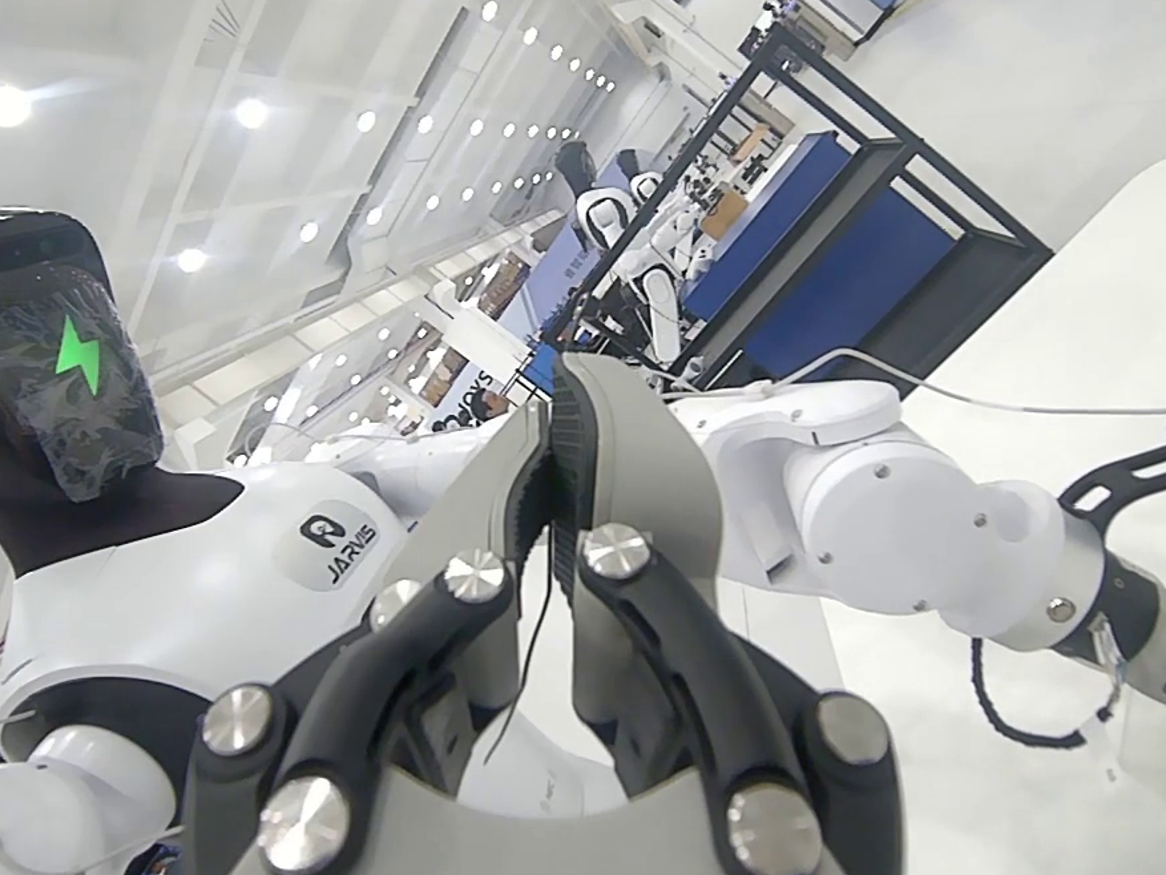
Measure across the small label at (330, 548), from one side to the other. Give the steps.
Real size ≈ 5.9 cm
Edges: (298, 520), (354, 568)
Size in pixels = √((354 - 298)² + (568 - 520)²) = 74 px
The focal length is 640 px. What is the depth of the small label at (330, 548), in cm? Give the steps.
Distance from the camera = focal length · real size / size in pixels = 640 · 5.9 / 74 = 51.0 cm
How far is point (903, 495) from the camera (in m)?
0.270
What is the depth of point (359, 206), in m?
6.333
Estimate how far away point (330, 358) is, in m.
6.215
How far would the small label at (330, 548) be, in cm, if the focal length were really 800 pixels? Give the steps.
Distance from the camera = focal length · real size / size in pixels = 800 · 5.9 / 74 = 63.8 cm
